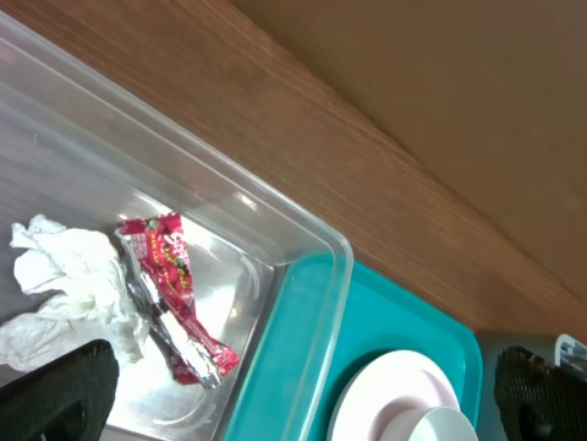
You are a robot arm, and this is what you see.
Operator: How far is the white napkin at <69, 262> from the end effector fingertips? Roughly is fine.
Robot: 238mm
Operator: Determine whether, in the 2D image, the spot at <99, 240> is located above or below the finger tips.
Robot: above
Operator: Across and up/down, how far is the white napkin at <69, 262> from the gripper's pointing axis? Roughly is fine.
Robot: left 162mm and down 71mm
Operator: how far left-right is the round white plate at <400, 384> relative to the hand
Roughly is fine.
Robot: right 99mm
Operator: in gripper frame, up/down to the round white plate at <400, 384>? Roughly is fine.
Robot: down 270mm
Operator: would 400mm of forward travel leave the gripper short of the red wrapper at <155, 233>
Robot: no
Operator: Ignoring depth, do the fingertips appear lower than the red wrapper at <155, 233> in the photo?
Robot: yes
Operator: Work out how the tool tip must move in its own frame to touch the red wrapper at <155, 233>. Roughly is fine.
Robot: left 113mm, down 66mm and forward 190mm
